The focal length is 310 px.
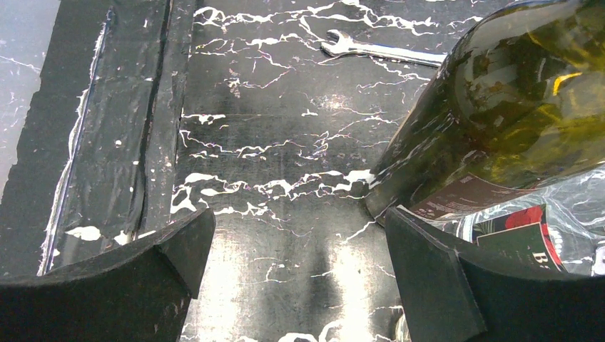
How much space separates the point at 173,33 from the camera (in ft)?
1.17

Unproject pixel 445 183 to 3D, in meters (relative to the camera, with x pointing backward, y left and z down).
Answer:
(-0.152, -0.070, 0.005)

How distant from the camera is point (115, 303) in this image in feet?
0.23

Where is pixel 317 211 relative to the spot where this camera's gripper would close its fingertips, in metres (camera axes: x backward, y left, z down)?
(-0.140, -0.016, 0.016)

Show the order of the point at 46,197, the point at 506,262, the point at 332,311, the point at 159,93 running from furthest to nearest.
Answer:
the point at 159,93 > the point at 46,197 > the point at 332,311 > the point at 506,262

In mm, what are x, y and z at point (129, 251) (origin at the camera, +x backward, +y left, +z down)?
(-90, 51, 23)

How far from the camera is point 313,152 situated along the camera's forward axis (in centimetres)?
30.8

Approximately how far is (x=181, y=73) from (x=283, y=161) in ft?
0.51

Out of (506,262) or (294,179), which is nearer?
(506,262)

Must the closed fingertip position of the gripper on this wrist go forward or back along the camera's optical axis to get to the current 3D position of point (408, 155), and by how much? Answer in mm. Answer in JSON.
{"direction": "forward", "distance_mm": 23}

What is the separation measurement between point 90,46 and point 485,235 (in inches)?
17.06

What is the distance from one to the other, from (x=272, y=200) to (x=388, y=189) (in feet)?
0.39

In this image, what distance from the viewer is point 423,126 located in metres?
0.15

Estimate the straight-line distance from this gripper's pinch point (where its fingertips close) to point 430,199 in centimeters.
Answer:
7.8

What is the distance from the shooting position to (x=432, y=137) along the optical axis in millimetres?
142

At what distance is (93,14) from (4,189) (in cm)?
21.3

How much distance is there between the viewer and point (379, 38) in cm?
35.2

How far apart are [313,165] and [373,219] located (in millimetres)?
76

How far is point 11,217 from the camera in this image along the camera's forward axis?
0.28 m

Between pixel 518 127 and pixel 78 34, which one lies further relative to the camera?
pixel 78 34

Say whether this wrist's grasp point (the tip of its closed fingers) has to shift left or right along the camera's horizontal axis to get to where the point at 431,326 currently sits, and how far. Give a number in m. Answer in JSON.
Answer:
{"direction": "right", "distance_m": 0.043}

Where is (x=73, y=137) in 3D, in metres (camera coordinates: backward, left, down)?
(-0.306, 0.230, -0.037)

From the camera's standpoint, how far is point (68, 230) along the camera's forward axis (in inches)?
11.02

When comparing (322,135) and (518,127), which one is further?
(322,135)

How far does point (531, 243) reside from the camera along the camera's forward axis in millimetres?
187

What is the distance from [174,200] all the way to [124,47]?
0.19m

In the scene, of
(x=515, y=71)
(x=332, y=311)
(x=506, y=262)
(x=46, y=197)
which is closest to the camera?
(x=506, y=262)
